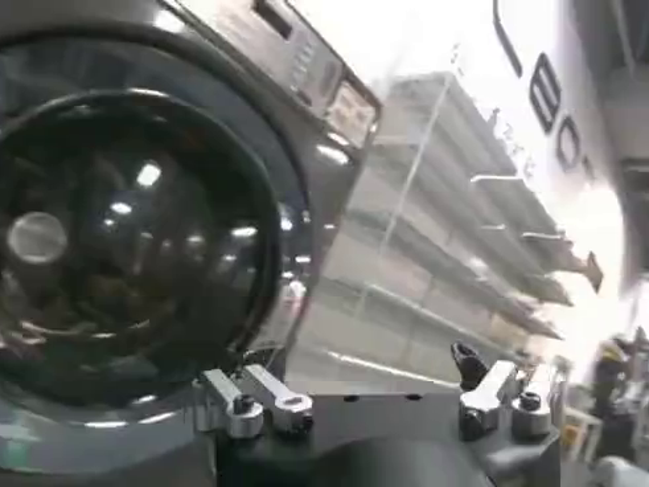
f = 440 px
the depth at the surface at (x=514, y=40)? The surface at (x=514, y=40) sits about 2.65 m away.
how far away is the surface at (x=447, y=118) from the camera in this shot It's roughly 1.94 m from the lens.
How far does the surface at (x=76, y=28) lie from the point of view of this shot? Maybe 0.51 m.
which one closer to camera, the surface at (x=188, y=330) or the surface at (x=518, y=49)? I'd say the surface at (x=188, y=330).
